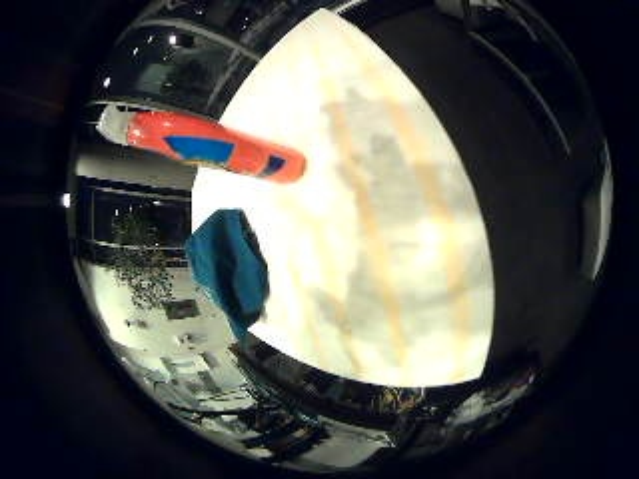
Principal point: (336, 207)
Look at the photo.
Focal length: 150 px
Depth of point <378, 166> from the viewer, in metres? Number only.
0.154
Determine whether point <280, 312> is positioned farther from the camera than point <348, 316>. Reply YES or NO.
YES
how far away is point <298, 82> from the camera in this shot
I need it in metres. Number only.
0.254
